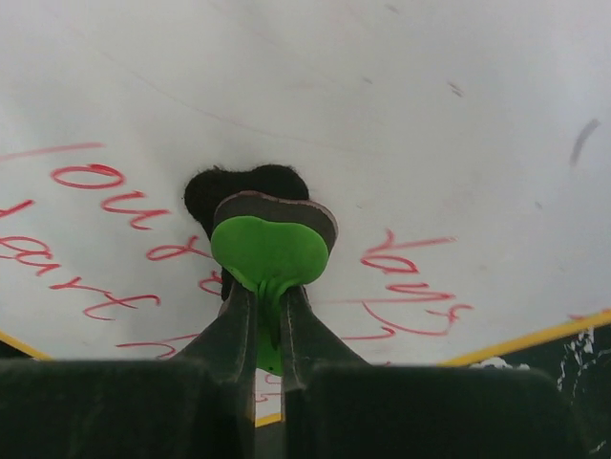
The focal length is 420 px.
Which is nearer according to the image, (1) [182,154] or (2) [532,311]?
(1) [182,154]

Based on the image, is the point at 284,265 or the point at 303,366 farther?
the point at 284,265

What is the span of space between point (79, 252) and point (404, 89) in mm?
125

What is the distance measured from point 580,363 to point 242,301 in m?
0.263

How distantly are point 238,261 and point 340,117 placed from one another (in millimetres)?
49

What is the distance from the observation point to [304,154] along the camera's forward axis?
118 millimetres

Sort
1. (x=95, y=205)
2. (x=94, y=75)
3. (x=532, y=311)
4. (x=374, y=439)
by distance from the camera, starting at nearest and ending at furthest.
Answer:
(x=374, y=439) < (x=94, y=75) < (x=95, y=205) < (x=532, y=311)

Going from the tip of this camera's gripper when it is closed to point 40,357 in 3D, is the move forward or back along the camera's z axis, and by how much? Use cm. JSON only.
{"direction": "forward", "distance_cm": 4.8}

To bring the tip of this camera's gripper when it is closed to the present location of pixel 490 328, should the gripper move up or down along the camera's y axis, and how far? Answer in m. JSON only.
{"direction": "down", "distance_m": 0.019}

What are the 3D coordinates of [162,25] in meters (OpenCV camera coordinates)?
(-0.035, -0.049, 0.098)

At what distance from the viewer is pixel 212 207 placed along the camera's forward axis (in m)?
0.128

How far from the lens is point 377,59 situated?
0.102 metres

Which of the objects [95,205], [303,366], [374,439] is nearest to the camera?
[374,439]

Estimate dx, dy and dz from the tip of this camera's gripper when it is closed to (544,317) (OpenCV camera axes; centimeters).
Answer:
(10.6, 1.4, 1.0)

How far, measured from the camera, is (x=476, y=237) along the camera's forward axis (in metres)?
0.136

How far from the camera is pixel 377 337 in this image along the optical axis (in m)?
0.167

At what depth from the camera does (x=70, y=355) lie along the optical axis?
19.4cm

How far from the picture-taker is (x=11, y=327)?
0.180 meters

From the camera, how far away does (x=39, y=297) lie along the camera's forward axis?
0.547ft

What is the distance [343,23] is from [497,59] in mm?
38

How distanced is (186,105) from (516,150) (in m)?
0.090

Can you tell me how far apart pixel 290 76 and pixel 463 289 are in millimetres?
96

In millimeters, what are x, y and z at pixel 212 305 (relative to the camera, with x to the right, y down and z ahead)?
(-38, 31, 164)

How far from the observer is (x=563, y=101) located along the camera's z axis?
10.8cm

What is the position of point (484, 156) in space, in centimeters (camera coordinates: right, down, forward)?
(4.9, -2.0, 11.8)

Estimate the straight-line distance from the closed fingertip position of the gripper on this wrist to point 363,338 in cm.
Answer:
5.2

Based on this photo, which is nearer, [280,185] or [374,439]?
[374,439]
